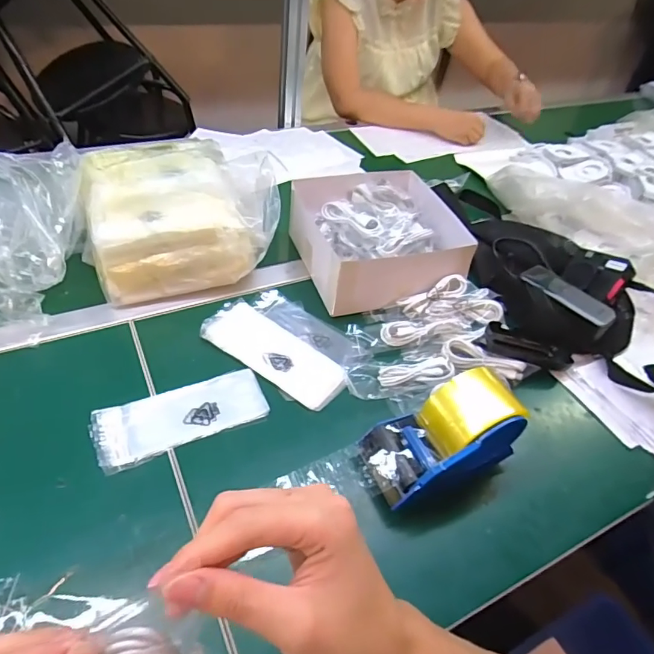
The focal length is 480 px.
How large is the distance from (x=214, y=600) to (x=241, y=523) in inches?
1.27

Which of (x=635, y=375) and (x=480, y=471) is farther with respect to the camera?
(x=635, y=375)

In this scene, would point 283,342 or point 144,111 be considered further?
point 144,111

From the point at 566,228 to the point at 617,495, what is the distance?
0.50 m

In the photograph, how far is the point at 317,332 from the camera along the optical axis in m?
0.61

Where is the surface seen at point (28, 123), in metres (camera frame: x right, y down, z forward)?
(-0.842, -0.574, 1.342)

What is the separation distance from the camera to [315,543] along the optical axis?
0.22 metres

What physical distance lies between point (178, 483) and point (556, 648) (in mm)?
1161

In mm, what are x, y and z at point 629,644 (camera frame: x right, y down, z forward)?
(647, 679, 1018)

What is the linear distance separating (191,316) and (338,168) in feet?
1.59

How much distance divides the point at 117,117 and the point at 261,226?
1.25m

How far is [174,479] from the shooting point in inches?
18.09

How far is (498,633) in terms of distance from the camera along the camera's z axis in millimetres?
1228

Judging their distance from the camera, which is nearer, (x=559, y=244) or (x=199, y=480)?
(x=199, y=480)

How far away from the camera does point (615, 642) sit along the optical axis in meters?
1.04

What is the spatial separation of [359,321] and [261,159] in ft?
0.82

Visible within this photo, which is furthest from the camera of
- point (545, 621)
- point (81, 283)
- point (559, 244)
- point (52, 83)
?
point (52, 83)

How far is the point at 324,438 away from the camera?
1.656ft

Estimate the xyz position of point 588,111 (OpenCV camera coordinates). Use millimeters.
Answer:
(987, -816, 1798)

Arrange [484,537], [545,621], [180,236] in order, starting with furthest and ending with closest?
1. [545,621]
2. [180,236]
3. [484,537]

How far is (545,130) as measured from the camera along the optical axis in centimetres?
193.8

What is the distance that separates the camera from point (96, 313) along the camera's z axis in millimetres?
607

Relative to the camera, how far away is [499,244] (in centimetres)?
72.8
